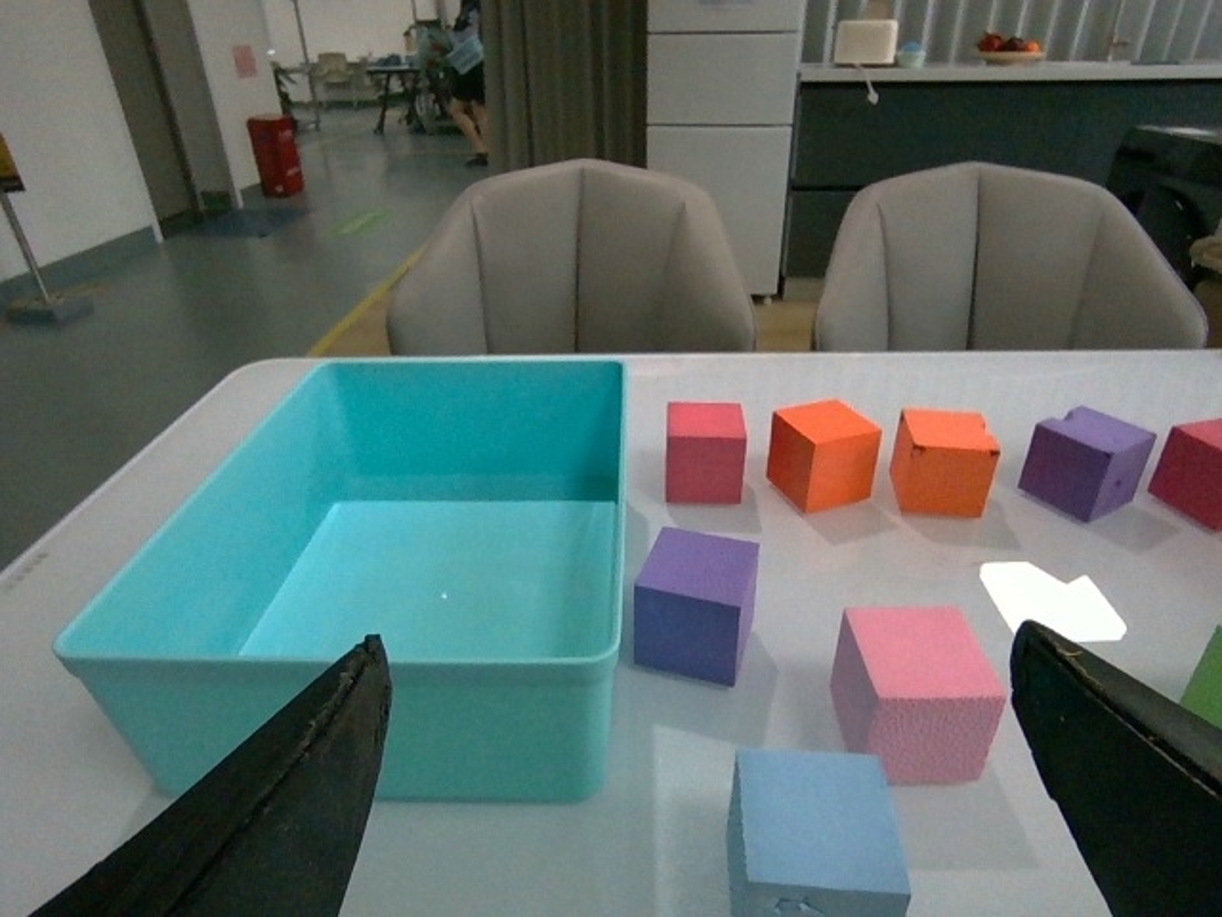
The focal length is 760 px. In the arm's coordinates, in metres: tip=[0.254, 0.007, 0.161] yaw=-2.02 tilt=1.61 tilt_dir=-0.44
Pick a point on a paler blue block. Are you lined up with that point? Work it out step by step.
Paler blue block: at (816, 831)
Where the gripper would land if it went straight down: below the image
Offset right in the image ≈ 0.074 m
Offset up in the image ≈ 0.108 m
Image right, in the arm's axes = (cos(yaw), sin(yaw)) = (cos(-2.02), sin(-2.02)) = (-0.434, -0.901)
Image up, in the arm's axes = (-sin(yaw), cos(yaw)) = (0.901, -0.434)
Move = offset right × image right + offset up × image up = 0.074 × (-0.434, -0.901) + 0.108 × (0.901, -0.434) = (0.065, -0.114) m
Target = tip + move = (0.254, 0.007) + (0.065, -0.114) = (0.319, -0.107) m
Length of the move = √(0.065² + (-0.114)²) = 0.131 m
Lined up (within 0.02 m)? 0.131 ≥ 0.02, so no
